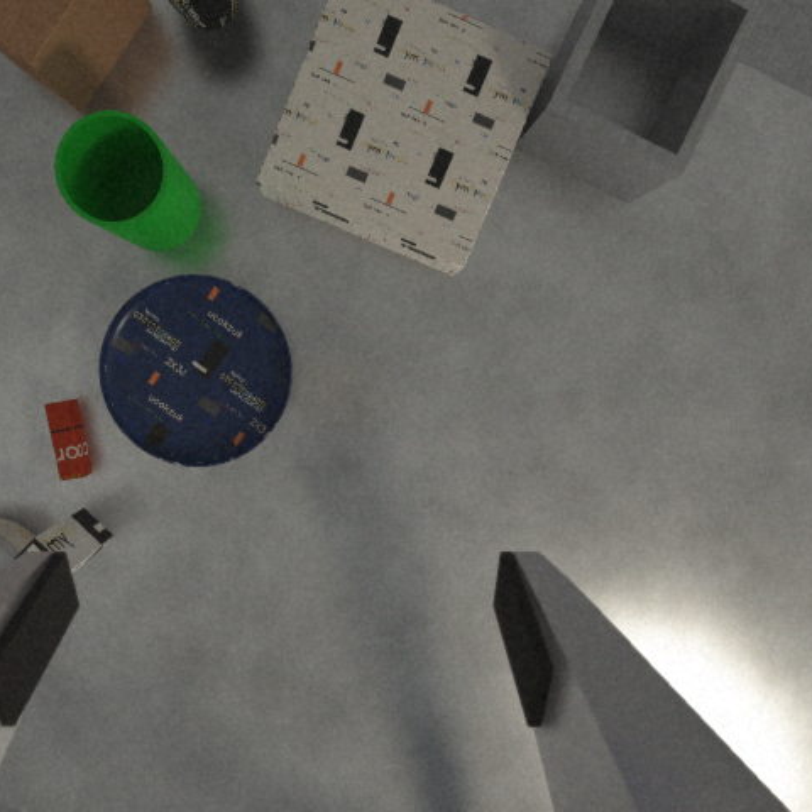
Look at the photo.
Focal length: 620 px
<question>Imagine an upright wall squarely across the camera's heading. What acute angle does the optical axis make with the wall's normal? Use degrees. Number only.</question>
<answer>82</answer>
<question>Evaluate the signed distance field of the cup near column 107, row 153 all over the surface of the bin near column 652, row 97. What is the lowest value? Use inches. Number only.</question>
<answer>8.5</answer>
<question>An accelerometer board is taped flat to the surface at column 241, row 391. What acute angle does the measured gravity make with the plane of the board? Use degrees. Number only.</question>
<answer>90</answer>
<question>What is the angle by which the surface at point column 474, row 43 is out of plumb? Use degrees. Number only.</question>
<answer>90</answer>
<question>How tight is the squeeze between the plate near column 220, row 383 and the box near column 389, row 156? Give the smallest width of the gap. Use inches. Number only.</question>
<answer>2.5</answer>
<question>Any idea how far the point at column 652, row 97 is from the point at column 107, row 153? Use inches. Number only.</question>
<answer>13.9</answer>
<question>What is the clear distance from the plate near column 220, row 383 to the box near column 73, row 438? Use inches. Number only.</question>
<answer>0.9</answer>
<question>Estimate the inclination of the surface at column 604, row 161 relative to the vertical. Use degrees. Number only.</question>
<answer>0</answer>
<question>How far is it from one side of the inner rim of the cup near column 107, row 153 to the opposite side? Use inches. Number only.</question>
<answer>2.2</answer>
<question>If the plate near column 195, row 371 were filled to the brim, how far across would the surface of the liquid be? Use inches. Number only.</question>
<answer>5.0</answer>
